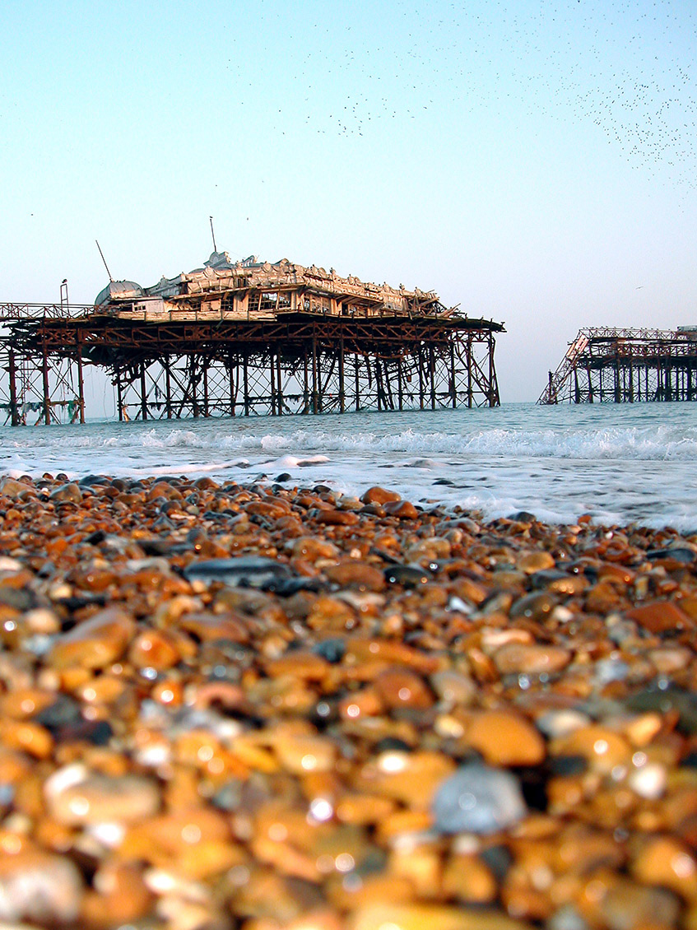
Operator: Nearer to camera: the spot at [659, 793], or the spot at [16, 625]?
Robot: spot at [659, 793]
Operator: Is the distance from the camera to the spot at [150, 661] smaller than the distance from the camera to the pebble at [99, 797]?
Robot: No
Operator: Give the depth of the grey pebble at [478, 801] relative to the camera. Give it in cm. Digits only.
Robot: 40.4
